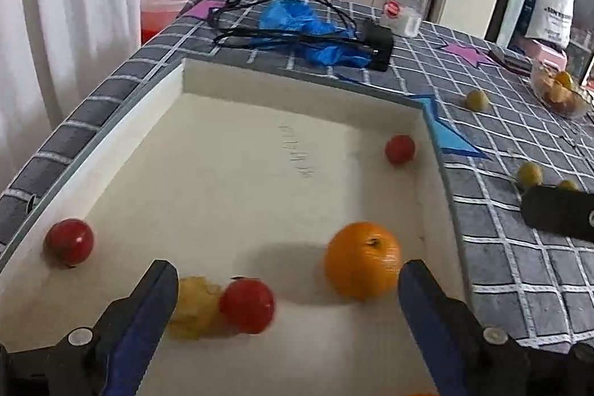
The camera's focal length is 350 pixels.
### Could a parallel gripper set to 4 cm close around the red tomato near (248, 305)?
Yes

### What's the as-the-crow-flies distance from the orange near (362, 260) to the papery yellow husk fruit near (194, 308)? A rough figure will do.
Approximately 8 cm

### Which is closer to the camera if you compare the papery yellow husk fruit near (194, 308) and the small tomato near (401, 149)?
The papery yellow husk fruit

### From this vantage point, how far off is the orange near (362, 260)? A rough figure will do.
Approximately 15 cm

